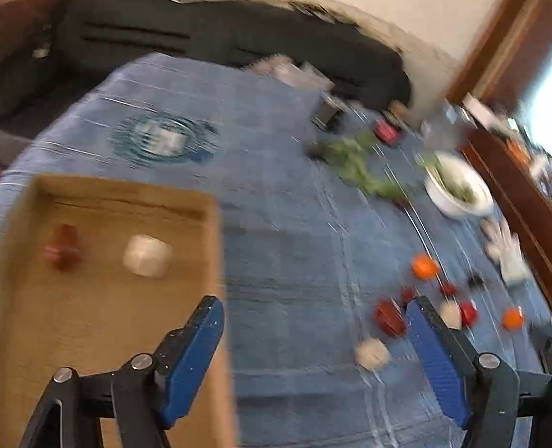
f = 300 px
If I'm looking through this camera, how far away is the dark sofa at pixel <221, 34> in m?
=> 1.086
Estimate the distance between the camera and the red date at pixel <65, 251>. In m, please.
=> 0.207
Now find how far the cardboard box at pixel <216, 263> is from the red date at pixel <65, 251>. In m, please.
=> 0.135
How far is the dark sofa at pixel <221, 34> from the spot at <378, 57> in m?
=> 0.717
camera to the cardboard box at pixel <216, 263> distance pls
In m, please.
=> 0.240
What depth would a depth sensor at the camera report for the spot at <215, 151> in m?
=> 0.401
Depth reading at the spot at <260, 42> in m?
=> 1.117
